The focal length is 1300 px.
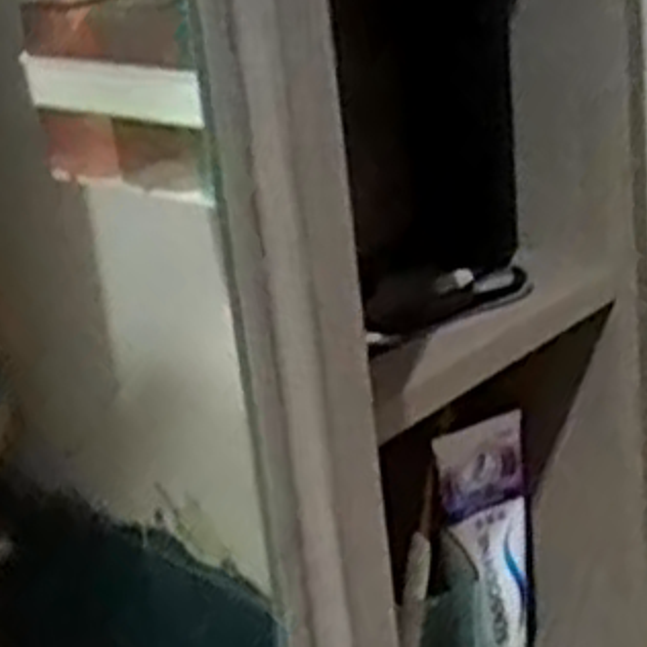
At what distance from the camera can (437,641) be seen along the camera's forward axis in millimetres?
634

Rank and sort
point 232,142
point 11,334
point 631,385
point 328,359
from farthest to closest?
1. point 11,334
2. point 631,385
3. point 328,359
4. point 232,142

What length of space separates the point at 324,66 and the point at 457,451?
0.943ft

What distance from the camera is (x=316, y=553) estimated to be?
46.3cm

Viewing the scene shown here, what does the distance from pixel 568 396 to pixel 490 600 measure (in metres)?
0.12

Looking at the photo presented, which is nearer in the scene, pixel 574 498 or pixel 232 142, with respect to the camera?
pixel 232 142

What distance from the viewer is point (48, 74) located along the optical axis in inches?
30.55

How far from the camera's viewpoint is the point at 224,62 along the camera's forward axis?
0.39 metres

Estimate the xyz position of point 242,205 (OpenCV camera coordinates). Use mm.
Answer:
(-25, -37, 406)

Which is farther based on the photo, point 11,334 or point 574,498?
point 11,334

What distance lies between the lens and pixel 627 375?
65.1 centimetres

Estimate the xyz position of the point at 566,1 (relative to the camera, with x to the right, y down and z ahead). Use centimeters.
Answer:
(10.9, -14.4, 57.4)

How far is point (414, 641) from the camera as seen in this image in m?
0.62

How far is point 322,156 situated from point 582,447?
0.30 metres

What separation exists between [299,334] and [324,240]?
3.2 cm

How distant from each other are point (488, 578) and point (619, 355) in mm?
136

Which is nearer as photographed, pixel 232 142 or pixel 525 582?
pixel 232 142

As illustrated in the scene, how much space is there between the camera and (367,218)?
0.65 m

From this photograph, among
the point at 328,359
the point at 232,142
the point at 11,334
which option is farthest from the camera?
the point at 11,334

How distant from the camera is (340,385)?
45.1 cm

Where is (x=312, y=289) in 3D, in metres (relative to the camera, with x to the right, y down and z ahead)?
(-0.004, -0.011, 0.433)

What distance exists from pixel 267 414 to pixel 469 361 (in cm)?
17.6

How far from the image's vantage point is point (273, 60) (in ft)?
1.32
